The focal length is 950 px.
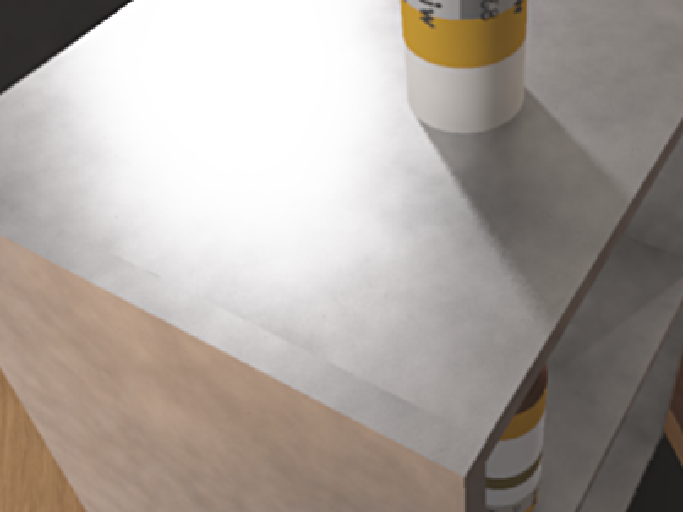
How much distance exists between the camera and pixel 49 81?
518 millimetres

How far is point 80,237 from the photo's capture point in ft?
1.440

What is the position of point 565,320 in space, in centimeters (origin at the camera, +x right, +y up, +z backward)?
(9.2, -2.7, -38.9)

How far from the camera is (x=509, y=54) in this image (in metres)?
0.431

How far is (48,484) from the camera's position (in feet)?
5.834

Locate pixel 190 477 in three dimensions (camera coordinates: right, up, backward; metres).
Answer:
(-0.078, -0.115, -0.528)

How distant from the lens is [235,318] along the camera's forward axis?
39.8cm

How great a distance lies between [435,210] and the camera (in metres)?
0.426

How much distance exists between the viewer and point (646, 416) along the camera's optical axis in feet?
2.924

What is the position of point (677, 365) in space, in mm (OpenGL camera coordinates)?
(293, -97, -818)

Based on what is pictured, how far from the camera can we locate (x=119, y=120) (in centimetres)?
49.1

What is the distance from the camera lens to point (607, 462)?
89.7 centimetres
